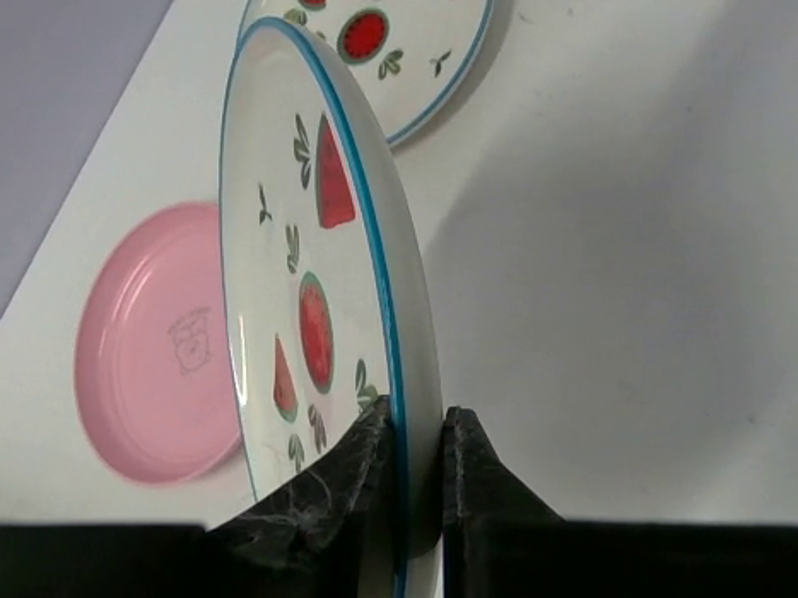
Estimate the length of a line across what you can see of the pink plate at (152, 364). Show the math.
Actual size ≈ 19.0 cm
Edge pixels: (138, 225), (165, 482)
Apparent size = √((165 - 138)² + (482 - 225)²) = 258 px
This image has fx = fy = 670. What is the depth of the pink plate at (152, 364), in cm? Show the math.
Depth = focal length × actual size / apparent size = 670 × 19.0 / 258 = 49.3 cm
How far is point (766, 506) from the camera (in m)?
0.302
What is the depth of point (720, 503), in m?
0.311
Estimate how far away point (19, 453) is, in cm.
55.7
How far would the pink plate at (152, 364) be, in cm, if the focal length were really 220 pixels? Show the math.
Depth = focal length × actual size / apparent size = 220 × 19.0 / 258 = 16.2 cm
